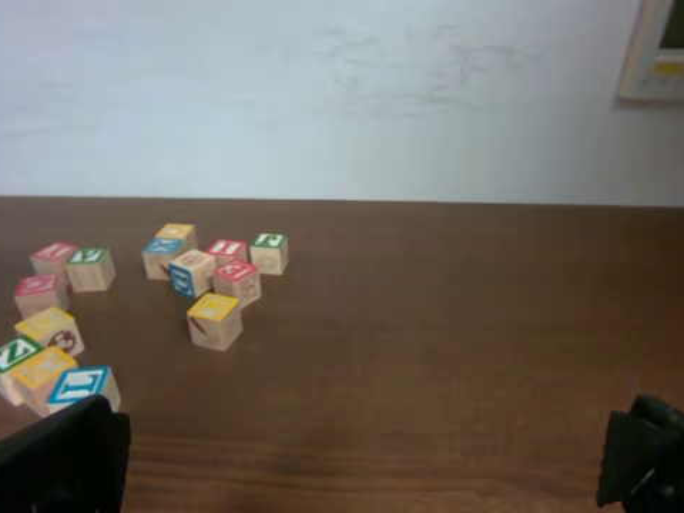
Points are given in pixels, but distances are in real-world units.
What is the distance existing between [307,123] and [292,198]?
104mm

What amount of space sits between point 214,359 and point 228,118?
335 mm

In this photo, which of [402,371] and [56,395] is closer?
[56,395]

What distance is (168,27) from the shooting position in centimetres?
52.5

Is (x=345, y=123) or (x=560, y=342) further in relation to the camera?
(x=345, y=123)

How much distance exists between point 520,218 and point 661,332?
230 millimetres

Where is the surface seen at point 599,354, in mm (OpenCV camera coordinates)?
(203, 77, 363)

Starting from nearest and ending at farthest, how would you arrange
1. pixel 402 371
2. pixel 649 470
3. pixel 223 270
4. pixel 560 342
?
pixel 649 470, pixel 402 371, pixel 560 342, pixel 223 270

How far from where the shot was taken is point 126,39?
0.531 m

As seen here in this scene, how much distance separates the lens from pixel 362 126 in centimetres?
57.7

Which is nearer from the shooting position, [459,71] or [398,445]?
[398,445]

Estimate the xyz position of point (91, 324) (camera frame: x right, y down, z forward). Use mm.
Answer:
(-212, 57, 390)

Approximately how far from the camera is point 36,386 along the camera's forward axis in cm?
29.0

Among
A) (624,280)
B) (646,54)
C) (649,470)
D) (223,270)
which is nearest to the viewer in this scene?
(649,470)

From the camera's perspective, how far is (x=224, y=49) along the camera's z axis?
53.5 cm

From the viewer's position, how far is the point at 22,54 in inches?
21.25

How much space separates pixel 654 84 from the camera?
1.787 ft

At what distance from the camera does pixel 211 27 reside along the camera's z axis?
524mm

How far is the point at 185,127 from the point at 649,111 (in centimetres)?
57.3

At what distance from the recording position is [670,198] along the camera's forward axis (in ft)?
2.018

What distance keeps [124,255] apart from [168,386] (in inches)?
8.44

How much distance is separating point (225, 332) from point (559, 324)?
0.280 metres

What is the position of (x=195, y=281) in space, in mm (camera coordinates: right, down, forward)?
(-131, 22, 414)
